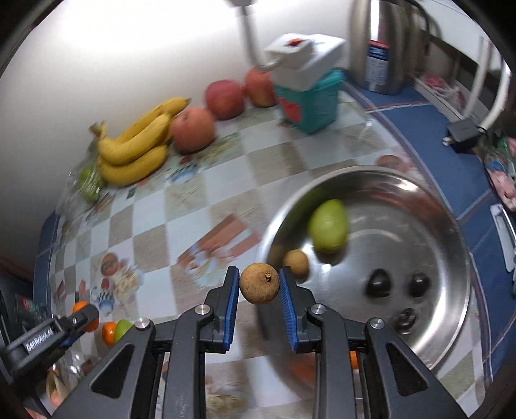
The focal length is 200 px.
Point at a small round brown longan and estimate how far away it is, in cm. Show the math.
Pixel: (258, 278)
Opposite edges: (259, 262), (259, 304)
Size in the image = 304 - 262 = 42 px
Real size ≈ 2.5 cm
Distance = focal length * real size / size in the image = 200 * 2.5 / 42 = 11.9 cm
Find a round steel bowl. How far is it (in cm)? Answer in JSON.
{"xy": [402, 231], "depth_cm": 17.4}
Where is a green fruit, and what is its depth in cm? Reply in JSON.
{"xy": [328, 224], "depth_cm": 16.7}
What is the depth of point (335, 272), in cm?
17.9
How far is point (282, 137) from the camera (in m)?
0.26
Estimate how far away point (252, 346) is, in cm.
16.7
